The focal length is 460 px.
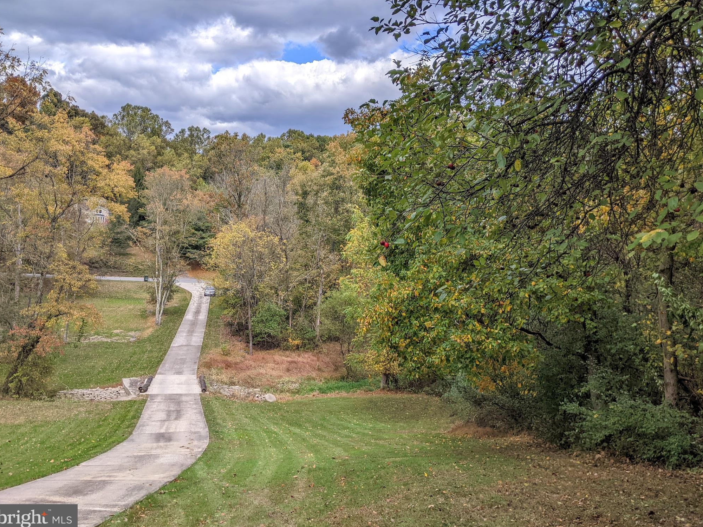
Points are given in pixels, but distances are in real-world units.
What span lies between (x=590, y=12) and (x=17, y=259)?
2637 cm

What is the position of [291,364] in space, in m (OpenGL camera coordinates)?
(-3.71, -6.30, -28.64)

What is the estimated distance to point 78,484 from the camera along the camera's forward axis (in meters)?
8.93

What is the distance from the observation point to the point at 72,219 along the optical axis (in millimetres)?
24931

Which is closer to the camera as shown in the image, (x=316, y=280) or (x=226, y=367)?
(x=226, y=367)

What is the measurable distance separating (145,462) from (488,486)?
8.11m

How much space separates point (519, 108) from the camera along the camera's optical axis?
409 centimetres

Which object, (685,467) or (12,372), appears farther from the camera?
(12,372)

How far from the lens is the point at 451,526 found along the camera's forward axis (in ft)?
19.9

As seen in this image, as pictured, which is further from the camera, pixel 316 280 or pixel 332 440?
pixel 316 280

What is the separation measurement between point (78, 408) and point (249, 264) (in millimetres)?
14050

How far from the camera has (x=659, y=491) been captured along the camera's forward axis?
257 inches

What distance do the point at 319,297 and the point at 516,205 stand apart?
2818 cm

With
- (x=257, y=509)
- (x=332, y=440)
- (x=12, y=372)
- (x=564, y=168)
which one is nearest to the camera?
(x=564, y=168)

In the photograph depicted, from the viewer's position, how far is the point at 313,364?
29.4 meters

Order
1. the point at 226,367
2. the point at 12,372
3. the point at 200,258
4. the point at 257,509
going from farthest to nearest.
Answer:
the point at 200,258
the point at 226,367
the point at 12,372
the point at 257,509

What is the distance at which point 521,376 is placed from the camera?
1077 centimetres

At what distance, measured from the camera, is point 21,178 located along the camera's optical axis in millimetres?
21570

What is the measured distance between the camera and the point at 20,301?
75.3 ft

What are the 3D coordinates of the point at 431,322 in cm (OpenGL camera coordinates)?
(156, -114, -901)

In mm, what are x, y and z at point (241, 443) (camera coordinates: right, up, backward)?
(-3225, -5265, -13473)

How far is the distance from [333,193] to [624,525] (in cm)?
2905

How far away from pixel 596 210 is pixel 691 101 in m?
2.57
